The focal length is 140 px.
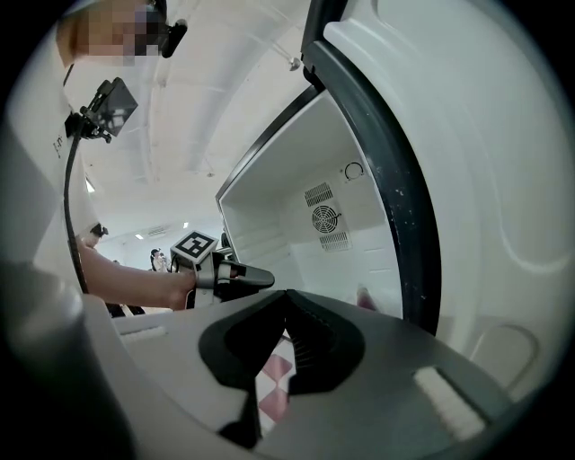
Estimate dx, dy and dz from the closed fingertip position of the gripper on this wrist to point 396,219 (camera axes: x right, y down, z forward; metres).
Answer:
(0.075, -0.058, -0.034)

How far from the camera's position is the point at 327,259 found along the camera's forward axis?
1.437ft

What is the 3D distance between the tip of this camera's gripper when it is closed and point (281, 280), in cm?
39.6

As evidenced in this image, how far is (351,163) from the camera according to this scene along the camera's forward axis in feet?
1.02

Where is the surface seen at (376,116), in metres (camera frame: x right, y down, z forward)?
(0.051, -0.064, 0.057)

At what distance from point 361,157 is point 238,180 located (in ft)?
0.99

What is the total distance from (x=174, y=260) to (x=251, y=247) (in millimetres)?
237

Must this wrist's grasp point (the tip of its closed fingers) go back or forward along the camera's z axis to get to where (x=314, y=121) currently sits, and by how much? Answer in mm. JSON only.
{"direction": "forward", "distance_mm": 62}

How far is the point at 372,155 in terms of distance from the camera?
0.07 meters

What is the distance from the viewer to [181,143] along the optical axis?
96.64 inches

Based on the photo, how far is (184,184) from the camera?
365.3 centimetres

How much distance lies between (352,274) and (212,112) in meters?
3.57

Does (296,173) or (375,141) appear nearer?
(375,141)

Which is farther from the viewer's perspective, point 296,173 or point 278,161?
point 296,173

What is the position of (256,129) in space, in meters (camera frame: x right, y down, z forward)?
(-0.856, -2.607, 3.132)

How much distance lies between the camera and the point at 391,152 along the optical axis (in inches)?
2.35

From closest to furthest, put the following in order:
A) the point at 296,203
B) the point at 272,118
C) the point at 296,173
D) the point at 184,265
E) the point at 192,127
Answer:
the point at 184,265 < the point at 296,173 < the point at 296,203 < the point at 192,127 < the point at 272,118

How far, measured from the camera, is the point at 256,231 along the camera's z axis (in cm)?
44.8

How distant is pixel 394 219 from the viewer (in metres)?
0.07

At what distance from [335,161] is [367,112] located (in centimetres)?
29.2

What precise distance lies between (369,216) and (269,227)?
12.83 inches

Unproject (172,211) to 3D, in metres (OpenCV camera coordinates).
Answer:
(-3.710, -0.499, 3.541)

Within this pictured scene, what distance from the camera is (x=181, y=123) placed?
6.456 ft

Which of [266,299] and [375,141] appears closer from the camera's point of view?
[375,141]

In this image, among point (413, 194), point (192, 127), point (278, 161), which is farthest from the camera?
point (192, 127)

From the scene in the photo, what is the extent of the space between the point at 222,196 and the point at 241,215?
0.09 meters

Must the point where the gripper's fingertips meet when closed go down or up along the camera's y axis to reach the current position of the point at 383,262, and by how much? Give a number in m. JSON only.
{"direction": "down", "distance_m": 0.042}
